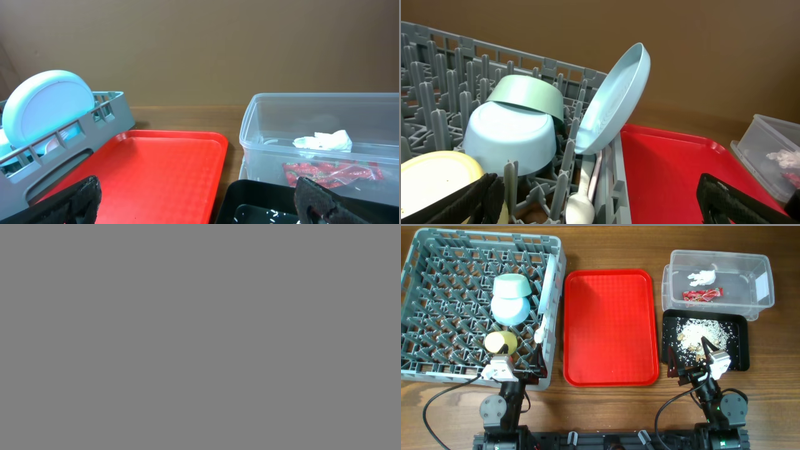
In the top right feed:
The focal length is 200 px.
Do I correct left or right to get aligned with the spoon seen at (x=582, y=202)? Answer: left
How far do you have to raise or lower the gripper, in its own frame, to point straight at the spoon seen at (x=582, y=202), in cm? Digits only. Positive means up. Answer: -11.2
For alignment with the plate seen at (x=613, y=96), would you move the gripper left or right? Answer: right
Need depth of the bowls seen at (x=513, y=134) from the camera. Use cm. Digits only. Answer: 22.6
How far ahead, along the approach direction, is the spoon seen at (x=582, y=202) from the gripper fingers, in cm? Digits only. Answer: 8.2
